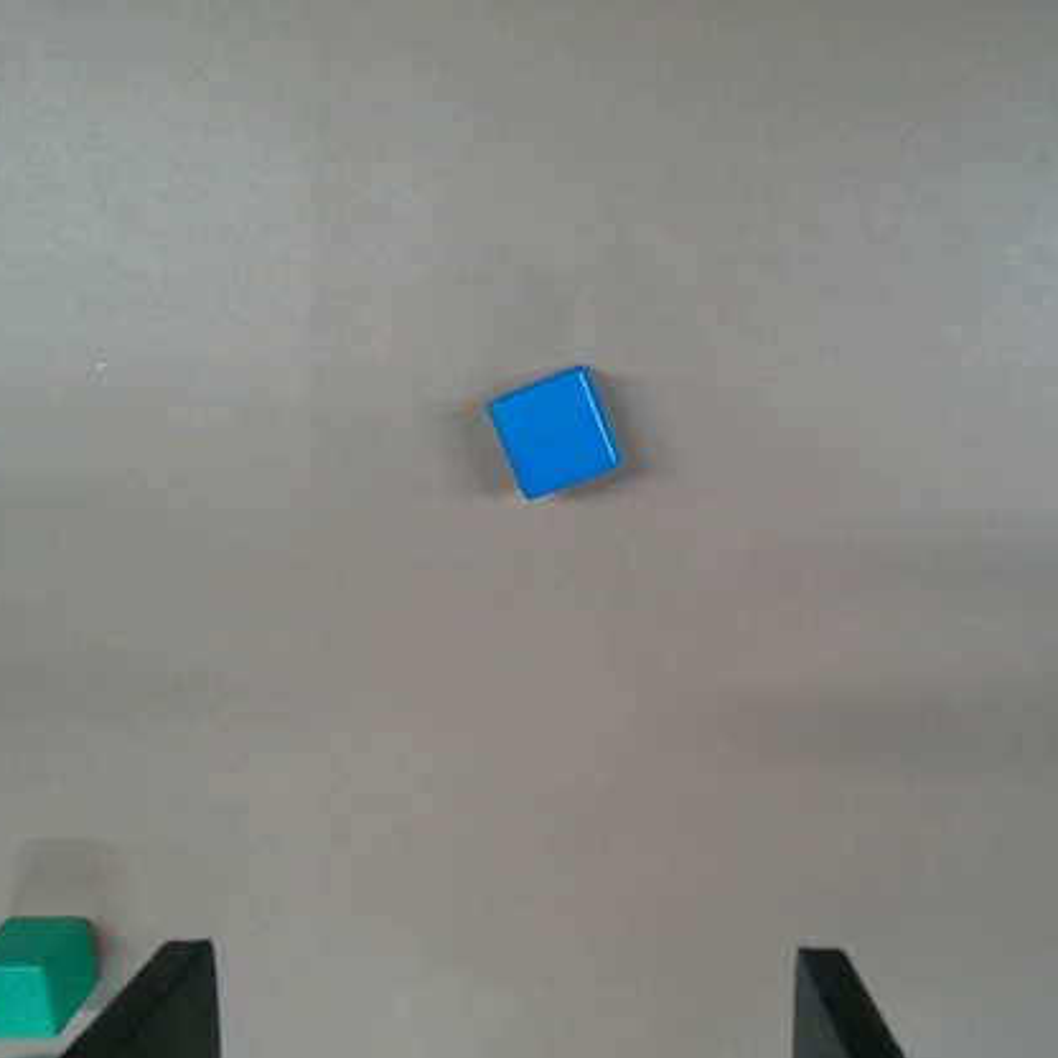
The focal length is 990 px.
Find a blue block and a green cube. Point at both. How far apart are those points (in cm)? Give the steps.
Blue block: pixel (555, 431), depth ≈ 46.5 cm
Green cube: pixel (31, 975), depth ≈ 54.9 cm
Difference in the image plane ≈ 41.5 cm
Depth difference = 54.9 - 46.5 = 8.4 cm
Distance = sqrt(difference in the image plane^2 + depth difference^2) = sqrt(41.5^2 + 8.4^2) = 42.3 cm
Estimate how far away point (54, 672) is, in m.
0.548
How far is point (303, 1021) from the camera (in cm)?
61.1
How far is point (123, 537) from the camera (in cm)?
52.7
